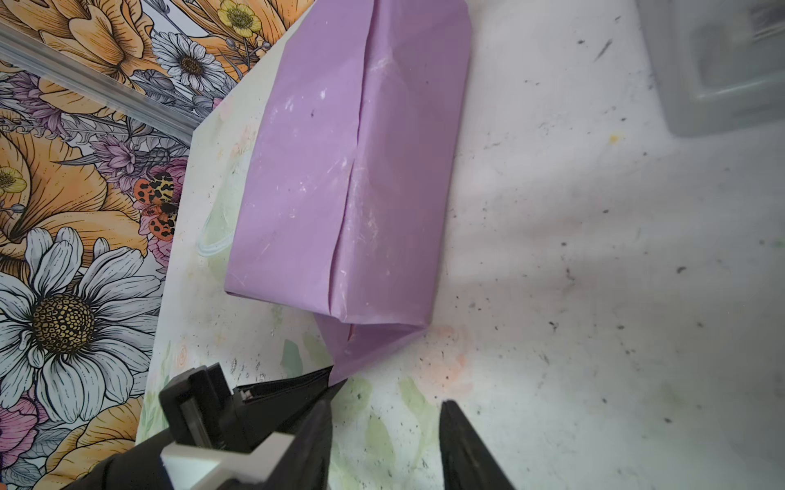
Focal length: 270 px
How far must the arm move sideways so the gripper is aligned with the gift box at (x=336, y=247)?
Compared with the fingertips, the gift box at (x=336, y=247) sits off to the side by 22 millimeters to the left.
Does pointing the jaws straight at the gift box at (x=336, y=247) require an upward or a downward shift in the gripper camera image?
For pointing at the gift box at (x=336, y=247), the required shift in the wrist image is up.
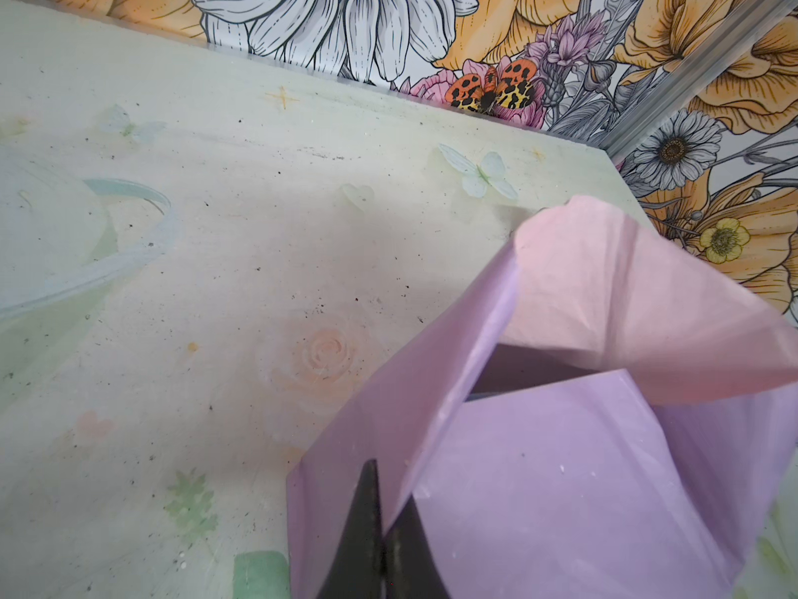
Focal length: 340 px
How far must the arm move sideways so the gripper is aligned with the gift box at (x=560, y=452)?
Compared with the fingertips, the gift box at (x=560, y=452) sits off to the side by 62 millimeters to the right.
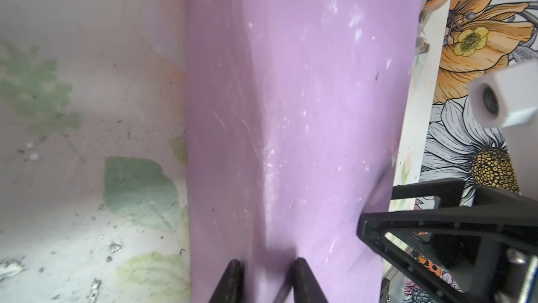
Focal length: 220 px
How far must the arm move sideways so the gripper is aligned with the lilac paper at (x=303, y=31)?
Compared with the fingertips, the lilac paper at (x=303, y=31) sits off to the side by 12 millimeters to the right.
